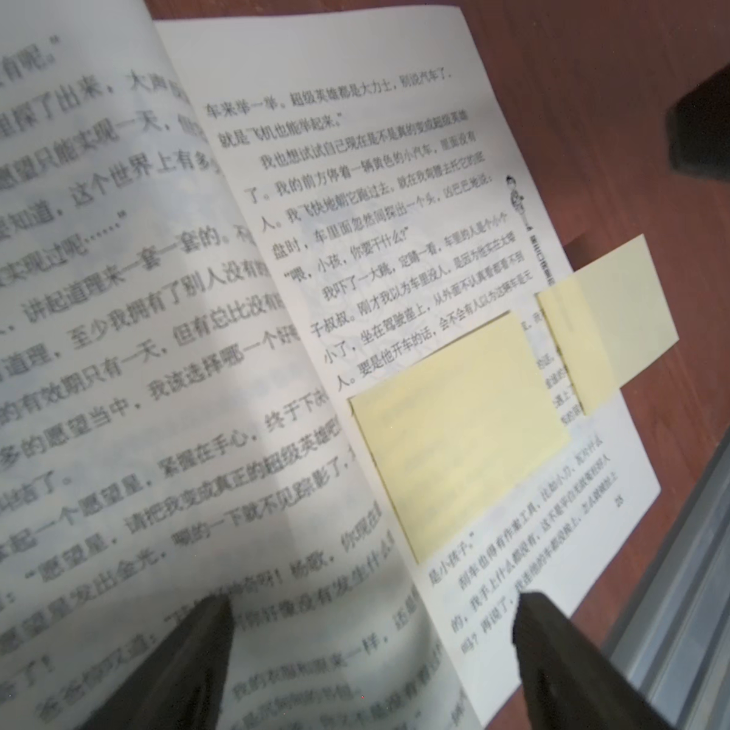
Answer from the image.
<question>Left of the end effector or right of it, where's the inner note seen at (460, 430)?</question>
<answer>right</answer>
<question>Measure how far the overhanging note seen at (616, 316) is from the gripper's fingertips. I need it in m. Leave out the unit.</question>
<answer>0.183</answer>
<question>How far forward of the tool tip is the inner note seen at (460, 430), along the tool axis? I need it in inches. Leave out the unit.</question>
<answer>2.4</answer>
